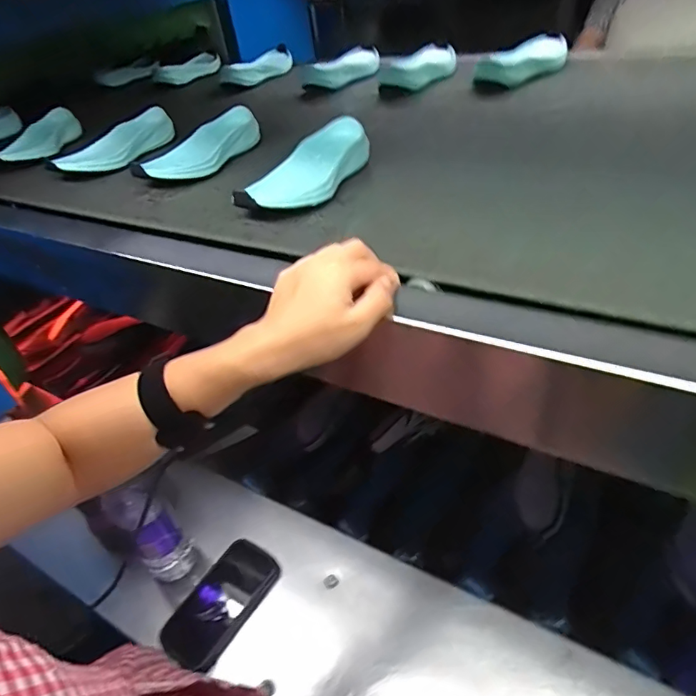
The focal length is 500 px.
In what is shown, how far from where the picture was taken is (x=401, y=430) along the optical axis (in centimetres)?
81.0

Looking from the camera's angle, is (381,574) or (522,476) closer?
(381,574)

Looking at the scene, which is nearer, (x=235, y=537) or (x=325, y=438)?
(x=235, y=537)

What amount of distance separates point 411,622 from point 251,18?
3.588 ft

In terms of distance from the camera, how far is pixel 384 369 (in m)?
0.712

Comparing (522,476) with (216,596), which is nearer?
(216,596)

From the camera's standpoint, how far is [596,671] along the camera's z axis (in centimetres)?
53.7

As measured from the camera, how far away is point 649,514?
0.661 meters

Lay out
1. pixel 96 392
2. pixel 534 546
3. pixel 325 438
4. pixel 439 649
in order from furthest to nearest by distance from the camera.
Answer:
pixel 325 438 → pixel 534 546 → pixel 439 649 → pixel 96 392

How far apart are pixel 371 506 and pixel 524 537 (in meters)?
0.228

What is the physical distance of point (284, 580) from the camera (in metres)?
0.657

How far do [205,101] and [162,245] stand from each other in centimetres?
63.0

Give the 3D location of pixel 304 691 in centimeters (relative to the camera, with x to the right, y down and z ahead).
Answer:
(-4.9, 39.2, 57.4)

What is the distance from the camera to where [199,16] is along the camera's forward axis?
1063 millimetres

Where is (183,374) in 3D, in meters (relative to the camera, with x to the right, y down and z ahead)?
(-0.116, 0.018, 0.354)

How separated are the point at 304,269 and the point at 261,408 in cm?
50.5

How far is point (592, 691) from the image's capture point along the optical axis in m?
0.523

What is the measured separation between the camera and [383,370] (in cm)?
71.2

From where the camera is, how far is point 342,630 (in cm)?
61.4

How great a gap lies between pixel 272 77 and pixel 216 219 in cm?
65.3

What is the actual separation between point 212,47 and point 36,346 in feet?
2.839

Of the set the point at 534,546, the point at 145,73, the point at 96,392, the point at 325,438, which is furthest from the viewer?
the point at 145,73

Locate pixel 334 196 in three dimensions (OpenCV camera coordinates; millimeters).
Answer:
(-15, -164, 545)
